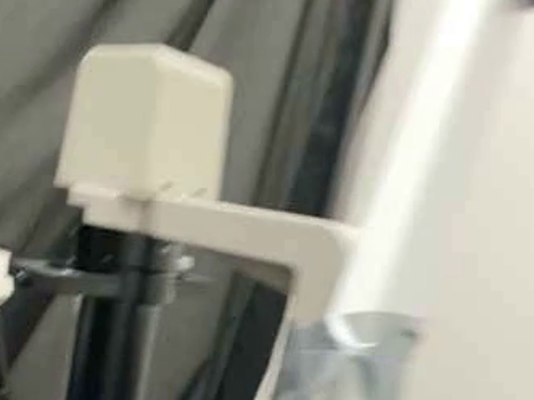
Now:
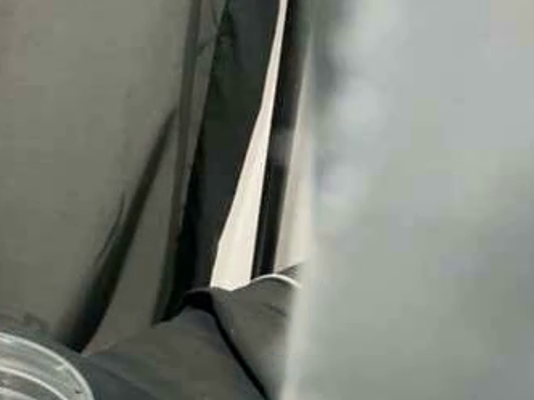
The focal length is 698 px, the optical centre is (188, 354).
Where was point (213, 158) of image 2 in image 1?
[234, 395]
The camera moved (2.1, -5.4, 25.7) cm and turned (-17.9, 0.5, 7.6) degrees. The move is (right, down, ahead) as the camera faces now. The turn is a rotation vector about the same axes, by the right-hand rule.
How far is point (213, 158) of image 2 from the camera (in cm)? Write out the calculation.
In image 1: (234, 395)
Lens distortion: small
Without the rotation = (234, 395) rotated by (17.9, -0.5, -7.6) degrees = (220, 167)
Disparity in y = 167 - 158 = 9 px, too small to triangulate
Estimated depth ≈ 95.7 cm
